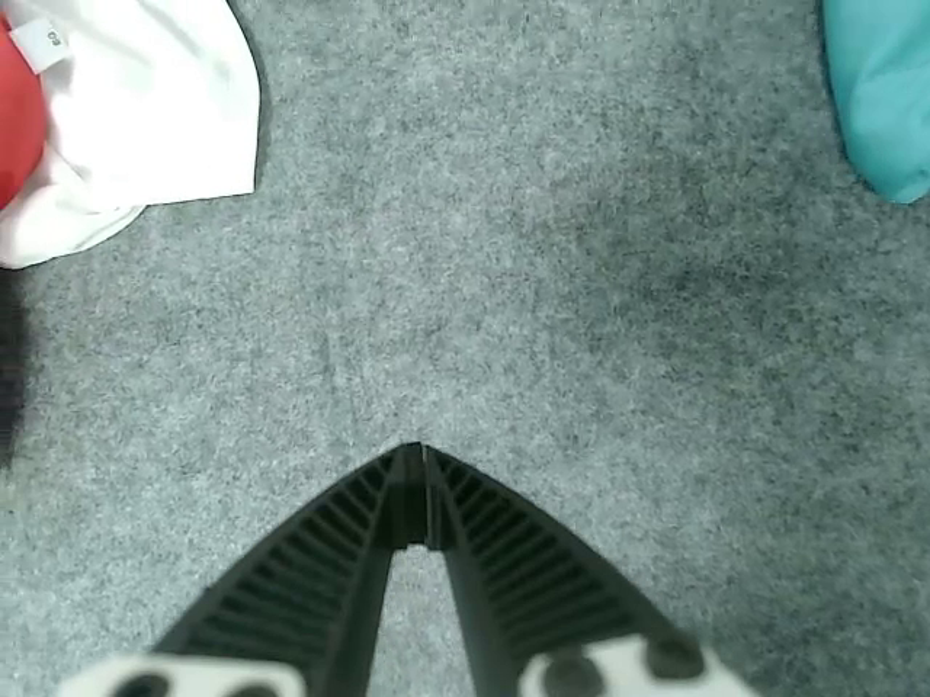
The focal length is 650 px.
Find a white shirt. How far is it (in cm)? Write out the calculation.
Pixel: (130, 118)
Edge pixels: (50, 134), (257, 134)
Span in the image = 257 - 50 = 207 px
Physical span ~ 7.7 cm
Depth = focal length * physical span / span in the image = 650 * 7.7 / 207 = 24.2 cm
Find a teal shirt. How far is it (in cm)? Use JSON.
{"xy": [887, 103], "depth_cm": 20.3}
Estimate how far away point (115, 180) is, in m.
0.254
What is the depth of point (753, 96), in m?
0.231
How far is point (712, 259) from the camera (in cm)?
23.2
